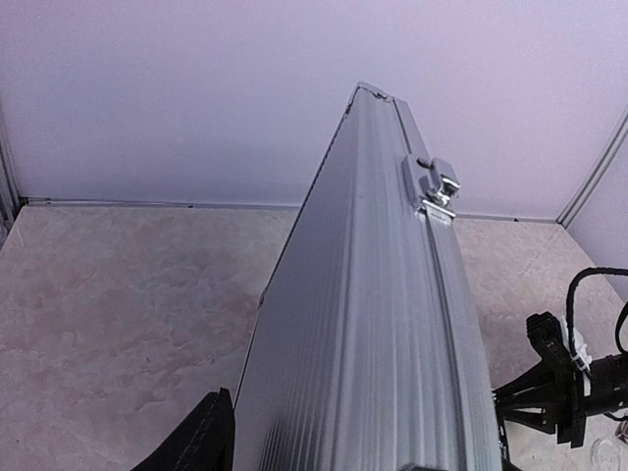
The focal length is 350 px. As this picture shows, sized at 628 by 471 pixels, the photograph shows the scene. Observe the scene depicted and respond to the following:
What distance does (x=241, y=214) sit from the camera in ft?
1.458

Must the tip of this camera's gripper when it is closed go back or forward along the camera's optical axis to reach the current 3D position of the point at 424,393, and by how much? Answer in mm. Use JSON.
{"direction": "back", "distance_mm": 36}

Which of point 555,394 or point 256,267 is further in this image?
point 256,267

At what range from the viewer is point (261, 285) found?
0.368 metres

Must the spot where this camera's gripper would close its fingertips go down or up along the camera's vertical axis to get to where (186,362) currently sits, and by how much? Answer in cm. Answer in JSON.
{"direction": "down", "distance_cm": 6.0}

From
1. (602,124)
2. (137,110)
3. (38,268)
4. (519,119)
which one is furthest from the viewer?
(602,124)

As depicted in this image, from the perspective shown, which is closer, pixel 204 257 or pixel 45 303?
pixel 45 303

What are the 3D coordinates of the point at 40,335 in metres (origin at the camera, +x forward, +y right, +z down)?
(0.242, -0.255, 0.092)

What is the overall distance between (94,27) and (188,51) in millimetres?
111

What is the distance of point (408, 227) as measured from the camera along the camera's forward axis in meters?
0.093

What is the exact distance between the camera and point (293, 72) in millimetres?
372

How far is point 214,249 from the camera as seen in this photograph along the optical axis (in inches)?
15.24

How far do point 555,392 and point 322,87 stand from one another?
1.360ft

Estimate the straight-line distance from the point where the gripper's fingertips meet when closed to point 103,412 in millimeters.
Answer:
231

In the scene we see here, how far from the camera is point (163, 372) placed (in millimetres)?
263

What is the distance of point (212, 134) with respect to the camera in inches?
15.74

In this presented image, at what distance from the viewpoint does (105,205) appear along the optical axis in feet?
1.304

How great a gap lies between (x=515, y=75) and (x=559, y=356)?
1.421 feet

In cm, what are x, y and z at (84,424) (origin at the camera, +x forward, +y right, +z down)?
(20.4, -18.3, 14.9)

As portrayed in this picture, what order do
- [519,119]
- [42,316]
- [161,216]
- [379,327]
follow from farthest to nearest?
[519,119] → [161,216] → [42,316] → [379,327]

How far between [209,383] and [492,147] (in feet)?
1.842

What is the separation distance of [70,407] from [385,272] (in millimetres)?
285

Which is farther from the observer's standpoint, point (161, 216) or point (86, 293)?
point (161, 216)

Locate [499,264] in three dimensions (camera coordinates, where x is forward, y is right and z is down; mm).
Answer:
(522, 308, 47)

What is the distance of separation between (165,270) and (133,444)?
0.609 feet

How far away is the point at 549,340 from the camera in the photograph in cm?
23.1

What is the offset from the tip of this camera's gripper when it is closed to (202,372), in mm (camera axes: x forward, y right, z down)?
(181, -99, 68)
